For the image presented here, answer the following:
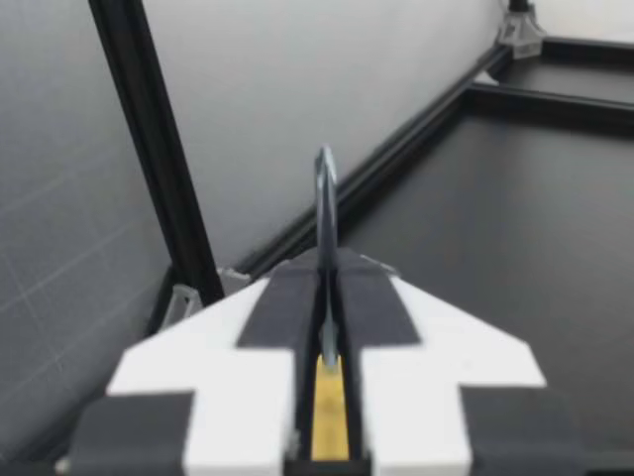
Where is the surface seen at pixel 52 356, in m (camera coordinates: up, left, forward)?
(-0.068, 0.158, 0.351)

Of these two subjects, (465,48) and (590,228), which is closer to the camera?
(590,228)

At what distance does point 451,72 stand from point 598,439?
0.457m

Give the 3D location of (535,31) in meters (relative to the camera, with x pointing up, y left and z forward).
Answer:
(0.246, -0.240, 0.764)

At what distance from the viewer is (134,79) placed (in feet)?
1.026

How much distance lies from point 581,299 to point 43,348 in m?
0.326

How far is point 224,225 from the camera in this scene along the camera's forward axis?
43.8 centimetres

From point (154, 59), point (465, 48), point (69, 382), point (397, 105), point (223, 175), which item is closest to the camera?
point (154, 59)

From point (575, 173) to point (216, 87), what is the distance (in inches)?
12.41

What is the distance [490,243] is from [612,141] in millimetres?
195

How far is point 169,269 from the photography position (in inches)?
16.18

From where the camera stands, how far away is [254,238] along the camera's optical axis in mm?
470

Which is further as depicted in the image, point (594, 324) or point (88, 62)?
point (594, 324)

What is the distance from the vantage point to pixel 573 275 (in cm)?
43.0

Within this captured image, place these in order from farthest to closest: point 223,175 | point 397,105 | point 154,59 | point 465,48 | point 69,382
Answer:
point 465,48 > point 397,105 > point 223,175 > point 69,382 > point 154,59

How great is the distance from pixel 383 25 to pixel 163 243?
0.276m

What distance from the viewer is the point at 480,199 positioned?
52.2 centimetres

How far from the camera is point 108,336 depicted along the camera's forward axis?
1.251 ft

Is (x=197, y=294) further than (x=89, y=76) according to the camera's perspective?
Yes

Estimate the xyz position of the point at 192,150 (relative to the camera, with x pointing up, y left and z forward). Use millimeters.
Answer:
(53, 90, 394)

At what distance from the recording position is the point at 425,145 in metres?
0.614

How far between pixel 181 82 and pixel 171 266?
11.7 cm

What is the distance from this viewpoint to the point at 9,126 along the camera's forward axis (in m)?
0.295
